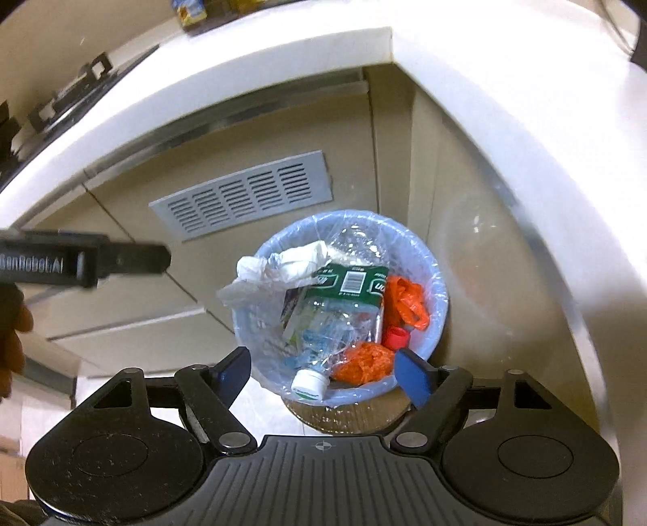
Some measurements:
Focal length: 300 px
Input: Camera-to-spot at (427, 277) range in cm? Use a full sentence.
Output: The spot at (427, 277) has a depth from the camera of 34.2 cm.
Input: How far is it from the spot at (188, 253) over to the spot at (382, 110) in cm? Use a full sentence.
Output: The distance separating the spot at (188, 253) and the spot at (382, 110) is roughly 32.6 cm.
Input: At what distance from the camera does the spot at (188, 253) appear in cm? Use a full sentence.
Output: Judging by eye, the spot at (188, 253) is 42.1 cm from the camera.
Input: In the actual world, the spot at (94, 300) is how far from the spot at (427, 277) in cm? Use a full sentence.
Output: The distance of the spot at (94, 300) from the spot at (427, 277) is about 59.7 cm.
